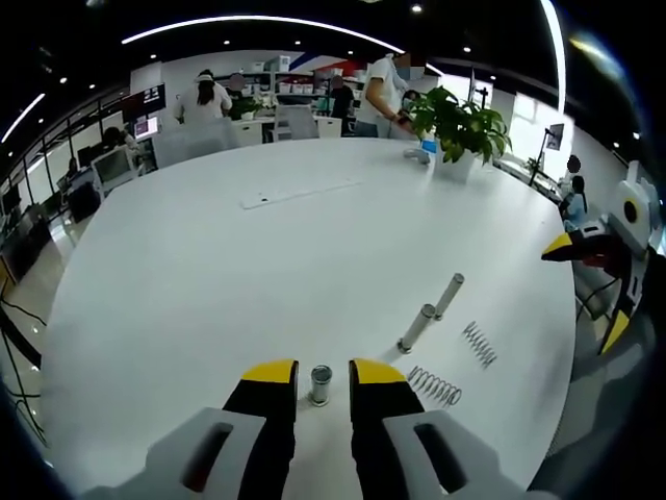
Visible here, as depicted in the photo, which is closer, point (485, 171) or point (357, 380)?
point (357, 380)

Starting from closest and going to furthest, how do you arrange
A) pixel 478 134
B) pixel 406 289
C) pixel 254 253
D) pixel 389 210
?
pixel 406 289 → pixel 254 253 → pixel 389 210 → pixel 478 134

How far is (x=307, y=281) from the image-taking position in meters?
0.25

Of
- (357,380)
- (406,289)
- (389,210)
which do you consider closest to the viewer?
(357,380)

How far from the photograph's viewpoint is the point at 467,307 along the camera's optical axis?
22.6cm

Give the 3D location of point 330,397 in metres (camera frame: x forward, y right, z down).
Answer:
(0.151, 0.002, 0.110)

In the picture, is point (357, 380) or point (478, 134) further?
point (478, 134)

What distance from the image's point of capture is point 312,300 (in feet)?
0.75

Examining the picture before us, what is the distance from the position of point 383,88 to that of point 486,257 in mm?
1292

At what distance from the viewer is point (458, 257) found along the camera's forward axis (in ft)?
0.99

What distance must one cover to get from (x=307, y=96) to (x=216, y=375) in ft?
17.54

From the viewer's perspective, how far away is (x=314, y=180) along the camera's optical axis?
0.50 metres

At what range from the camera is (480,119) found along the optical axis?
0.46 meters

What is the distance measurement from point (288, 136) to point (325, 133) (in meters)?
0.71

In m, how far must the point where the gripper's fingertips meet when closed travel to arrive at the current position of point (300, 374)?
0.07

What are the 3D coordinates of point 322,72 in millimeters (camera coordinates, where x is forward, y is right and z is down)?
(2877, -97, -3319)

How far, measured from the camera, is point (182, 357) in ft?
0.52

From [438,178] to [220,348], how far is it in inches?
29.52

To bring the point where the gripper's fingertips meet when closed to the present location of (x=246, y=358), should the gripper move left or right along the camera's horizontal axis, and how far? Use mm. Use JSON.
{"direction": "left", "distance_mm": 75}

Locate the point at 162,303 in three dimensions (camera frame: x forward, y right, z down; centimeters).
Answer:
(20.3, -19.4, 5.3)

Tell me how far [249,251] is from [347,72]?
5576mm

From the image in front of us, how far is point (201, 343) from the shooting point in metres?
0.17

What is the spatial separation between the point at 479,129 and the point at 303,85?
16.161 ft

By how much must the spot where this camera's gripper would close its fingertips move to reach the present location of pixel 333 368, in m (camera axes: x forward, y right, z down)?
(0.056, 0.002, 0.035)

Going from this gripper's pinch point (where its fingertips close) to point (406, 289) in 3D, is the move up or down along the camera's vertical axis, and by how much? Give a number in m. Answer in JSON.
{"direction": "up", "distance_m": 0.023}

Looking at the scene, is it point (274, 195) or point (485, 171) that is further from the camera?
point (485, 171)

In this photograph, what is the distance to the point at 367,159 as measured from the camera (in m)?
0.71
